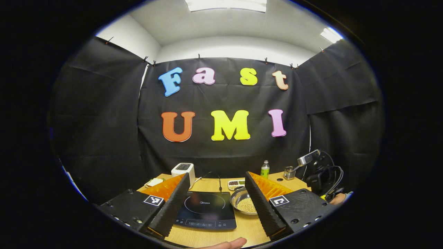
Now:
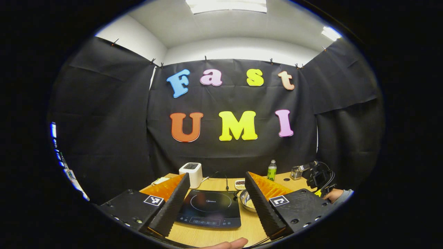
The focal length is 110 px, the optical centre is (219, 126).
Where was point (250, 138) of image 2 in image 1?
[242, 138]
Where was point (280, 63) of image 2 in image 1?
[275, 62]
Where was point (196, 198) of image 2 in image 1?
[190, 199]
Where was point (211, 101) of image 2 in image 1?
[203, 100]
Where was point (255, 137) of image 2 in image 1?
[248, 136]
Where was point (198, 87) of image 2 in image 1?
[190, 86]
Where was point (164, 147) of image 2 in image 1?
[156, 147]
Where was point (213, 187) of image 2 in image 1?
[206, 188]
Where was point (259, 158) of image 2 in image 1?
[251, 159]
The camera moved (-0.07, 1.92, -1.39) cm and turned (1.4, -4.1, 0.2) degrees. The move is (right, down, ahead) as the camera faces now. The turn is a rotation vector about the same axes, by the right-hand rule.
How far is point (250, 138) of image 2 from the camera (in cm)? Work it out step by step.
Same point in image 1: (242, 138)
Lens distortion: small
With the camera's turn undone = (242, 138) rotated by (-1.4, 4.1, -0.2) degrees = (250, 141)
Disparity in y = 141 - 138 = 3 px, too small to triangulate
Depth ≈ 91.9 cm
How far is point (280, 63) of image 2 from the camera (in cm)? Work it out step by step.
Same point in image 1: (275, 62)
Lens distortion: too large to triangulate
Depth ≈ 101.5 cm
